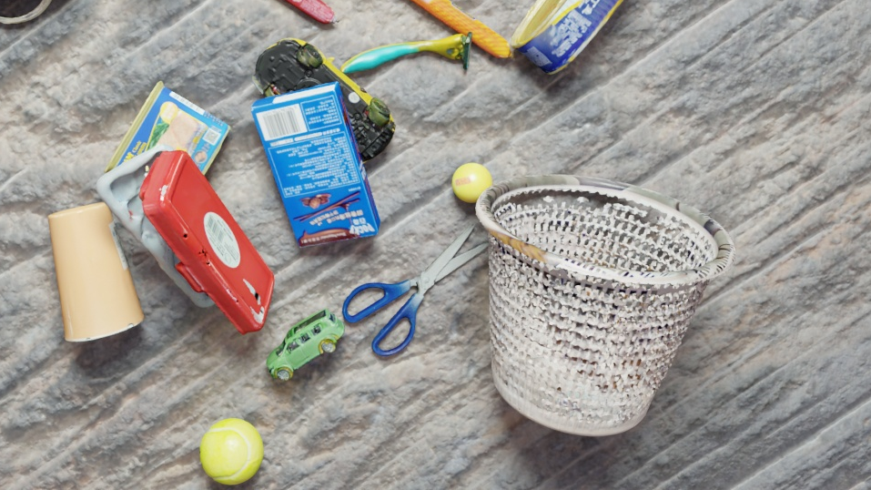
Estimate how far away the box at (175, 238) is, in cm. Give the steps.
Opposite edges: (132, 158), (261, 329)
Real size across the line of sight ≈ 20.2 cm
Size in the image = √((261 - 132)² + (329 - 158)²) = 214 px
Focal length ≈ 840 px
Depth = focal length × real size / size in the image = 840 × 20.2 / 214 = 79.3 cm
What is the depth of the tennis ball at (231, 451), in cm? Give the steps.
Opposite edges: (232, 417), (232, 485)
Real size across the line of sight ≈ 6.9 cm
Size in the image = 485 - 417 = 68 px
Depth = focal length × real size / size in the image = 840 × 6.9 / 68 = 85.2 cm
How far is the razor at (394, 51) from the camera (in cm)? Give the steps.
Opposite edges: (341, 66), (469, 51)
Real size across the line of sight ≈ 12.8 cm
Size in the image = √((469 - 341)² + (66 - 51)²) = 129 px
Depth = focal length × real size / size in the image = 840 × 12.8 / 129 = 83.3 cm
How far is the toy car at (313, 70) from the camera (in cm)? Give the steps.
Opposite edges: (260, 54), (391, 139)
Real size across the line of sight ≈ 15.3 cm
Size in the image = √((391 - 260)² + (139 - 54)²) = 156 px
Depth = focal length × real size / size in the image = 840 × 15.3 / 156 = 82.4 cm
